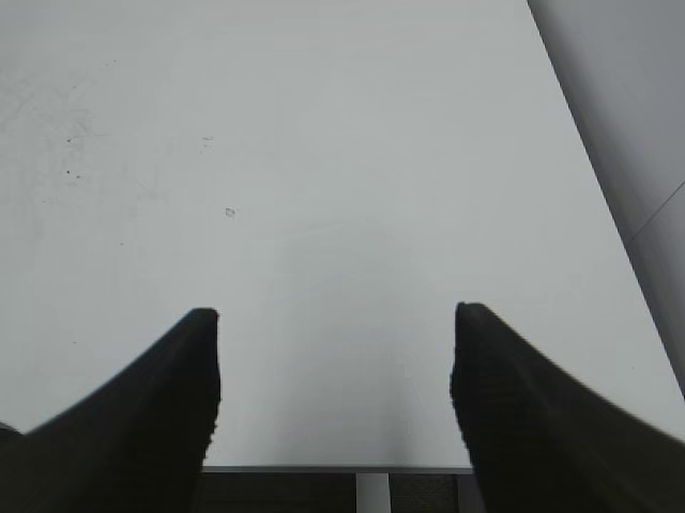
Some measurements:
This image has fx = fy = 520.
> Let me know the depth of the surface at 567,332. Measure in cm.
The depth is 37.3 cm.
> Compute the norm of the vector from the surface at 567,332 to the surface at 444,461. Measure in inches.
That's roughly 5.2 in.
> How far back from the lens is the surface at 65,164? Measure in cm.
The depth is 41.7 cm.
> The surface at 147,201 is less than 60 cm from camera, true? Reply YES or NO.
YES
